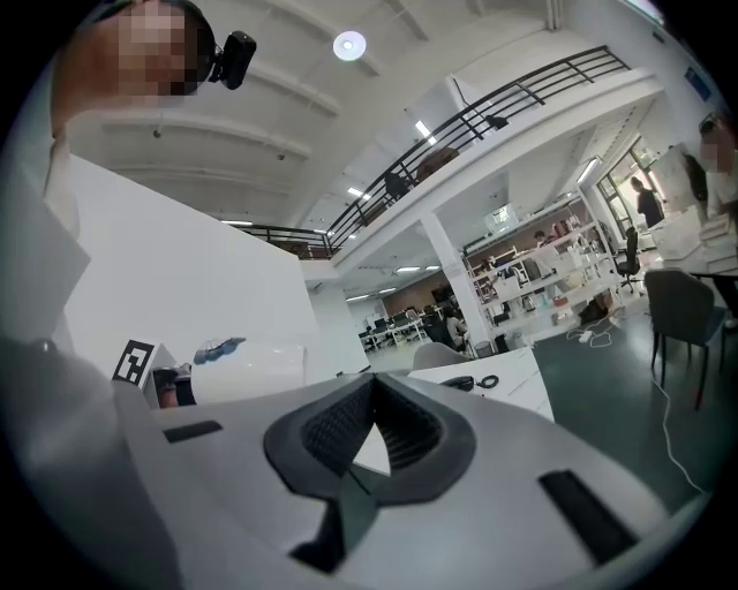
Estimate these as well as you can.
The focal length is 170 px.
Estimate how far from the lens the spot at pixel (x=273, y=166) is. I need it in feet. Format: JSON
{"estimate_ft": 13.5}
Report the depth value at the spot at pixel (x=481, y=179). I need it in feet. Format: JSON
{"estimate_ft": 6.3}
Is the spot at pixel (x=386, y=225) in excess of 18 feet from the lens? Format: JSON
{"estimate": false}
